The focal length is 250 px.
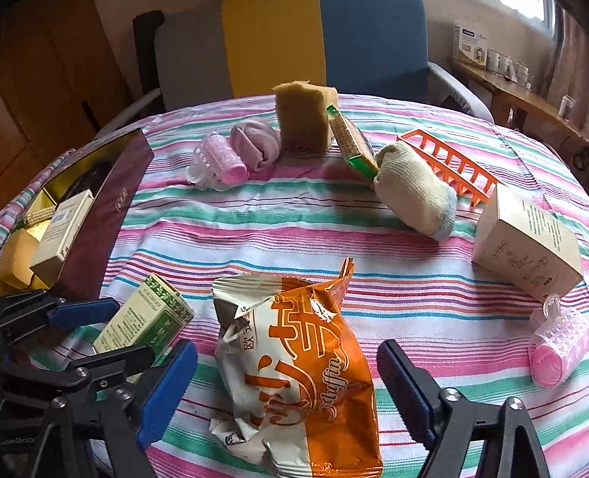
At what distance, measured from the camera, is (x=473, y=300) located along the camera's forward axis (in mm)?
144

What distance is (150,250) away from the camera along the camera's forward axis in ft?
0.64

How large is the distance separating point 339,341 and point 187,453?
0.12m

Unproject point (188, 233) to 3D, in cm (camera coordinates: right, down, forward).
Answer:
(-9.2, -0.7, 20.8)

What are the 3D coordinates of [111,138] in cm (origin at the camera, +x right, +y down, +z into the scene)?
(-44.6, -27.0, 47.1)

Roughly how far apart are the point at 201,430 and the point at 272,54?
1038 millimetres

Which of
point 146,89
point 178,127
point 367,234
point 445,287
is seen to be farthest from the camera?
point 146,89

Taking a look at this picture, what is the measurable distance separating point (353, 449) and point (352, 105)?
41.9cm

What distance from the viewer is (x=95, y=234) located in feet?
0.62

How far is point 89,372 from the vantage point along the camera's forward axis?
0.254 ft

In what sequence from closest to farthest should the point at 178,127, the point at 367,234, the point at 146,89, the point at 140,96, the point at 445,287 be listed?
the point at 445,287, the point at 367,234, the point at 178,127, the point at 146,89, the point at 140,96

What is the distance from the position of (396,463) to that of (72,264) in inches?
10.81

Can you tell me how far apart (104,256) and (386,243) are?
26.0 centimetres

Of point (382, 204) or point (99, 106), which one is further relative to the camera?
point (99, 106)

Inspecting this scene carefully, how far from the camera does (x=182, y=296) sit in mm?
171

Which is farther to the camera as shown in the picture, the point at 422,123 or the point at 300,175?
the point at 422,123

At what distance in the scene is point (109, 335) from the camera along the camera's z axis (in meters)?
0.12

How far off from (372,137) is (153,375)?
31.8 centimetres

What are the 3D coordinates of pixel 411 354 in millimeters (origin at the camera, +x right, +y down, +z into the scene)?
(71, 67, 128)

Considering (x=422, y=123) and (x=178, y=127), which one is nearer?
(x=422, y=123)

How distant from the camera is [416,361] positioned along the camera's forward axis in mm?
125

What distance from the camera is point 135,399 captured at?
0.06 m

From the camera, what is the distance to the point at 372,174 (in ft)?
0.64
